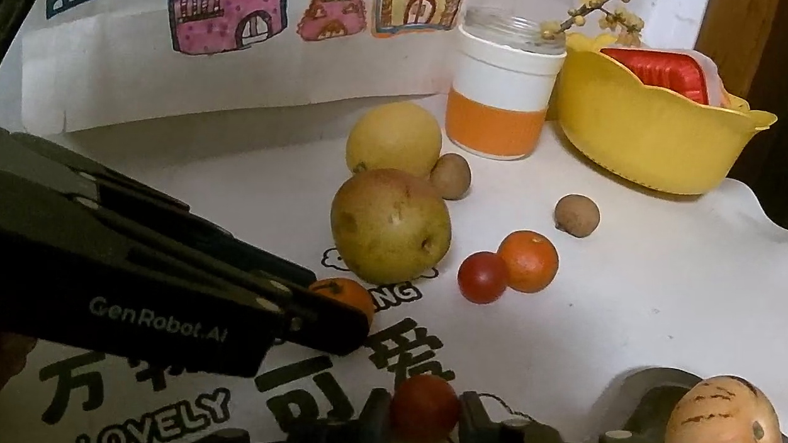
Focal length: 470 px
**On a crowded shelf, which would be easier to squeeze into a gap, the white-and-orange jar or the small dark red fruit at pixel [483, 270]?
A. the white-and-orange jar
B. the small dark red fruit**
B

**Turn the image upside down: which of the white-and-orange jar or the small dark red fruit at pixel [483, 270] would now appear higher?
A. the small dark red fruit
B. the white-and-orange jar**
A

**If I'm setting the small dark red fruit at pixel [483, 270] down, will it need more room than the white-and-orange jar?
A. yes
B. no**
B

